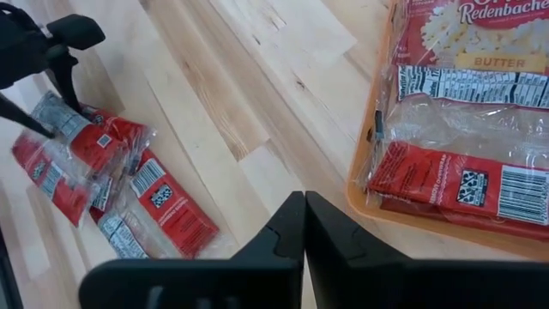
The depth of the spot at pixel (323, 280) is 3.0 in.
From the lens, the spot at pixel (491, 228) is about 7.9 in away.
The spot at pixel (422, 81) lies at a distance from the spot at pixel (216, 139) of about 8.2 in.
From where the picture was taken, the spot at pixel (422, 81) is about 8.5 in away.
